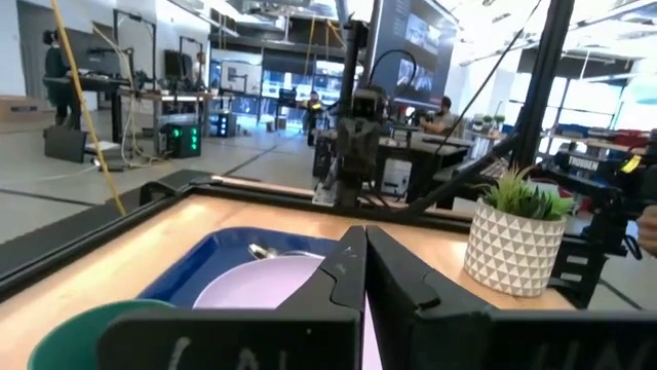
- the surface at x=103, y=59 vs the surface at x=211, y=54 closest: The surface at x=103, y=59.
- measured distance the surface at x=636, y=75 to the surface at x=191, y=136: 6.52 m.
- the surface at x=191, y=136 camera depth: 4.60 m.
